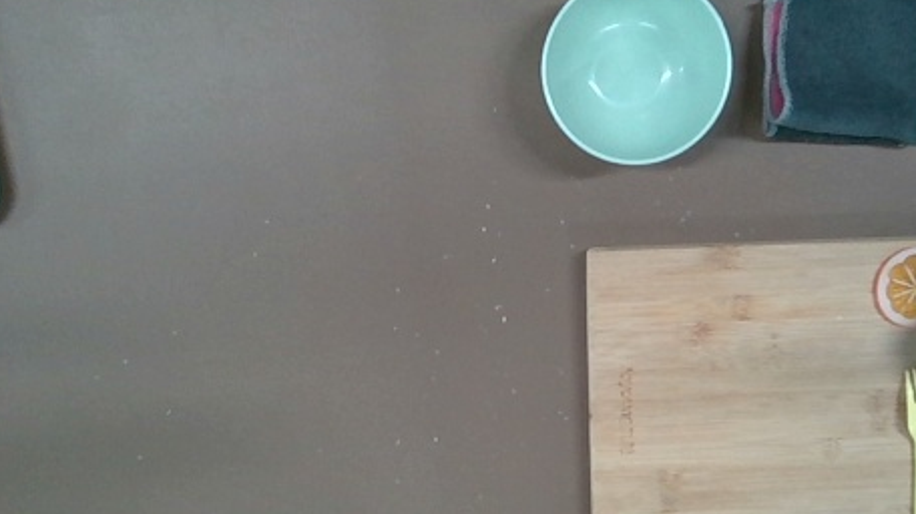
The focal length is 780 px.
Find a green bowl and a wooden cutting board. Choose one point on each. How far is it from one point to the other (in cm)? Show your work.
Green bowl: at (635, 59), depth: about 52.7 cm
Wooden cutting board: at (748, 364), depth: about 56.7 cm
Difference in the image plane: about 23.0 cm
Depth difference = 56.7 - 52.7 = 4.0 cm
Straight-line distance = sqrt(difference in the image plane^2 + depth difference^2) = sqrt(23.0^2 + 4.0^2) = 23.3 cm
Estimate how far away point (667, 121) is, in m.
0.522
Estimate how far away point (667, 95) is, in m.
0.526
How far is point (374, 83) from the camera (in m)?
0.548
